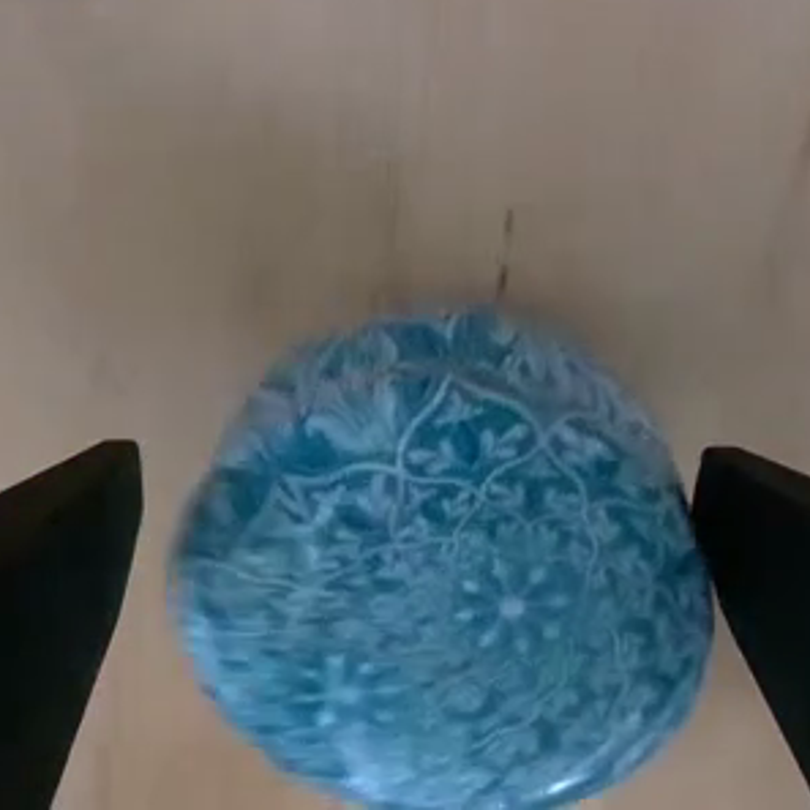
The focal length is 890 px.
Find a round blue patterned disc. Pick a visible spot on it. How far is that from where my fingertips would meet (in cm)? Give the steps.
Where the fingertips would meet: at (414, 481), depth ~ 11.0 cm
Round blue patterned disc: at (443, 606), depth ~ 9.3 cm
Forward = object depth - fingertip depth = 9.3 - 11.0 = -1.7 cm
Right of the fingertips ~ 0.2 cm
Down from the fingertips ~ 1.0 cm
Total distance = sqrt(forward**2 + right**2 + down**2) = sqrt((-1.7)**2 + 0.2**2 + 1.0**2) = 2.0 cm
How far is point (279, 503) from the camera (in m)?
0.096
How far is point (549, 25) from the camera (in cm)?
11.1
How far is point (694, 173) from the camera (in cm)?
11.4
